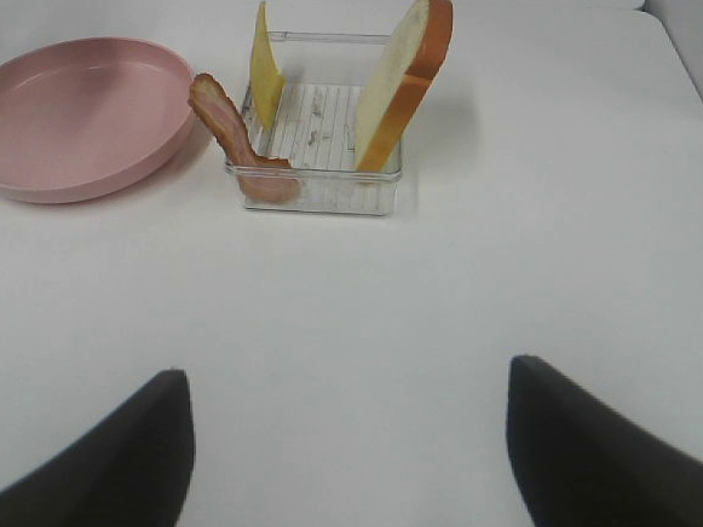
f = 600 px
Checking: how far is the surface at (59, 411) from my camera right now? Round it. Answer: 38 cm
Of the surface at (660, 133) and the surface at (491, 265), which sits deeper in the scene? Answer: The surface at (660, 133)
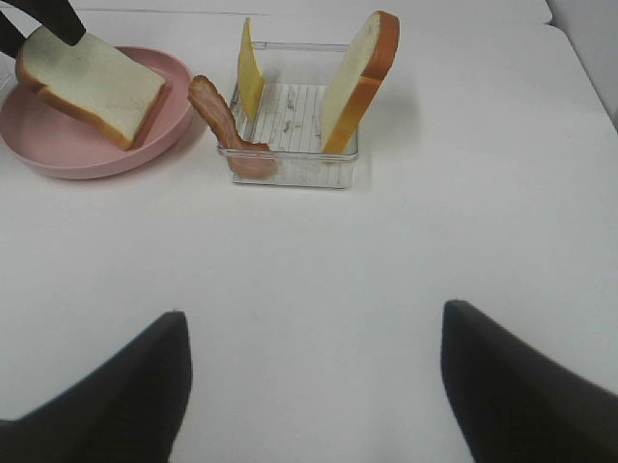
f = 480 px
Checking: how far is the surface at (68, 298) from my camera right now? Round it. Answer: 40 cm
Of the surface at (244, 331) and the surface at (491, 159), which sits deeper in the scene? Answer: The surface at (491, 159)
